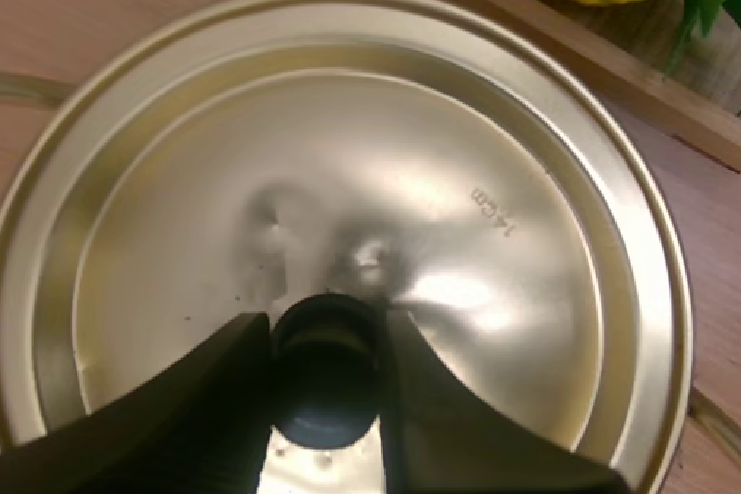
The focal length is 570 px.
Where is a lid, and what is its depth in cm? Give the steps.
Position in the image: (295, 143)
Opposite edges: (4, 201), (681, 261)
Span in the image = √((681 − 4)² + (261 − 201)²) = 680 px
Real span ≈ 16.1 cm
Depth = focal length × real span / span in the image = 570 × 16.1 / 680 = 13.5 cm
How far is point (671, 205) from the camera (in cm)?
21.0
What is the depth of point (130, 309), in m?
0.145
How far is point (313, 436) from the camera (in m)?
0.116
